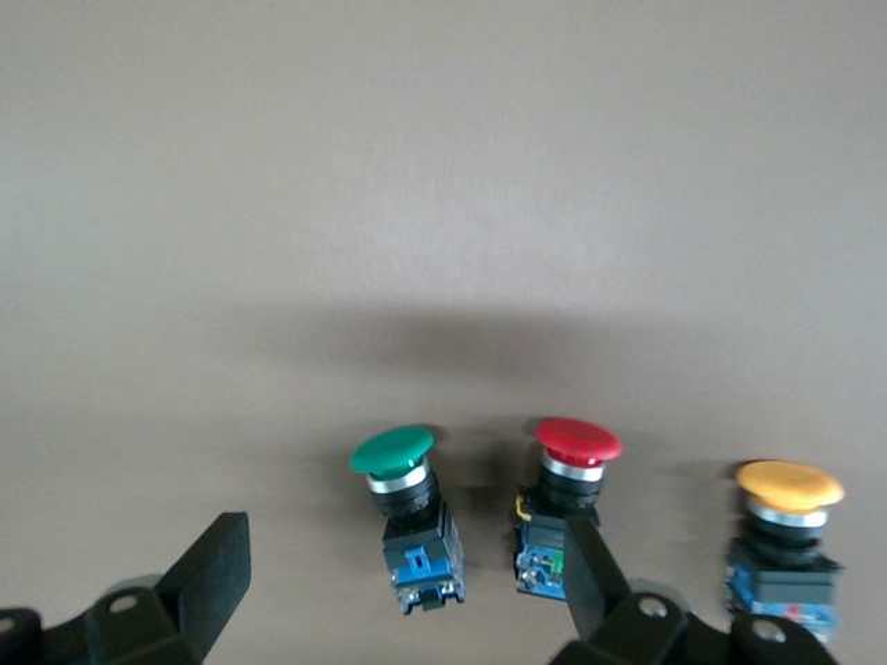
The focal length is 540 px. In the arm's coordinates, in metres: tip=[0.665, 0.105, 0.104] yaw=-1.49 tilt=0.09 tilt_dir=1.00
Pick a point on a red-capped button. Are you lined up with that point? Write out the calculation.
Red-capped button: at (584, 444)
Going straight down, the gripper lands at: (438, 441)
Gap right in the image ≈ 0.068 m
Gap up in the image ≈ 0.006 m
Image right, in the arm's axes = (cos(yaw), sin(yaw)) = (cos(-1.49), sin(-1.49)) = (0.081, -0.997)
Image up, in the arm's axes = (-sin(yaw), cos(yaw)) = (0.997, 0.081)
Move = gap right × image right + gap up × image up = 0.068 × (0.081, -0.997) + 0.006 × (0.997, 0.081) = (0.011, -0.067) m
Goal = tip + move = (0.665, 0.105) + (0.011, -0.067) = (0.676, 0.038) m
Distance to move = √(0.011² + (-0.067)²) = 0.068 m
Lined up (within 0.02 m)? 0.068 ≥ 0.02, so no
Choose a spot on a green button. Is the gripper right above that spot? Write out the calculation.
Green button: at (385, 456)
Going straight down, the gripper lands at: (438, 441)
Gap right in the image ≈ -0.020 m
Gap up in the image ≈ 0.002 m
Image right, in the arm's axes = (cos(yaw), sin(yaw)) = (cos(-1.49), sin(-1.49)) = (0.081, -0.997)
Image up, in the arm's axes = (-sin(yaw), cos(yaw)) = (0.997, 0.081)
Move = gap right × image right + gap up × image up = -0.020 × (0.081, -0.997) + 0.002 × (0.997, 0.081) = (0.000, 0.020) m
Goal = tip + move = (0.665, 0.105) + (0.000, 0.020) = (0.665, 0.125) m
Distance to move = √(0.000² + 0.020²) = 0.02000 m
Lined up (within 0.02 m)? 0.02000 ≥ 0.02, so no
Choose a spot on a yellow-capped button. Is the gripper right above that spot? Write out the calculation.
Yellow-capped button: at (790, 488)
Going straight down, the gripper lands at: (438, 441)
Gap right in the image ≈ 0.157 m
Gap up in the image ≈ -0.015 m
Image right, in the arm's axes = (cos(yaw), sin(yaw)) = (cos(-1.49), sin(-1.49)) = (0.081, -0.997)
Image up, in the arm's axes = (-sin(yaw), cos(yaw)) = (0.997, 0.081)
Move = gap right × image right + gap up × image up = 0.157 × (0.081, -0.997) + (-0.015) × (0.997, 0.081) = (-0.002, -0.158) m
Goal = tip + move = (0.665, 0.105) + (-0.002, -0.158) = (0.663, -0.053) m
Distance to move = √((-0.002)² + (-0.158)²) = 0.158 m
Lined up (within 0.02 m)? 0.158 ≥ 0.02, so no
